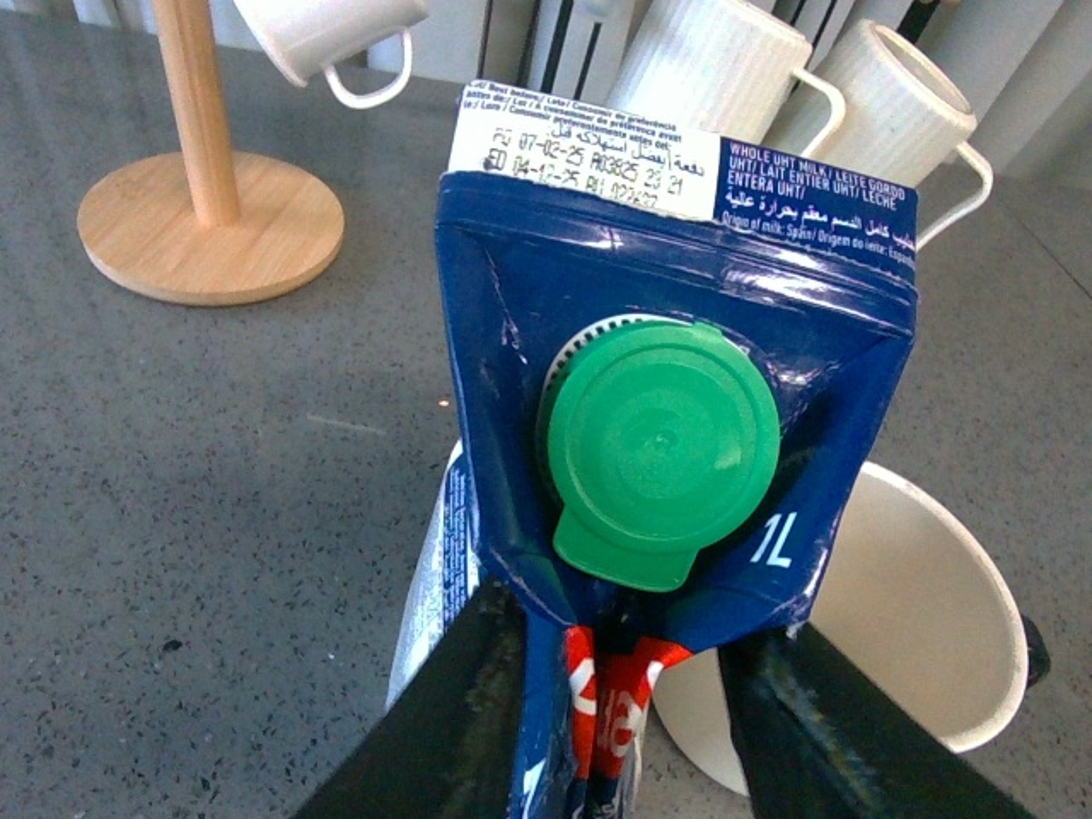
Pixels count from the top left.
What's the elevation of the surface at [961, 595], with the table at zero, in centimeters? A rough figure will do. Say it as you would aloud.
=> Eight centimetres.
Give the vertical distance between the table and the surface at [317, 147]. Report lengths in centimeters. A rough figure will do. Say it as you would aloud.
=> Zero centimetres.
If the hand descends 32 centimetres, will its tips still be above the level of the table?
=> Nope.
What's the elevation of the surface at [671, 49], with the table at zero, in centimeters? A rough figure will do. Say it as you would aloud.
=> Fourteen centimetres.
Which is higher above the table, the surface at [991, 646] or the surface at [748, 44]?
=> The surface at [748, 44].
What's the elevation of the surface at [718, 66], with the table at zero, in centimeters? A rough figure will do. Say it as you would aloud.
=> Fourteen centimetres.
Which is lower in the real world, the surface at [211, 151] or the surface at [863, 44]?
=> The surface at [211, 151].
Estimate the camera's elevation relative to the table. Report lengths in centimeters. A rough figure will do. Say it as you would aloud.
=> Twenty-four centimetres.
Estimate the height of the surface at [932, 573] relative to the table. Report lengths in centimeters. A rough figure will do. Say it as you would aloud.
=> Seven centimetres.
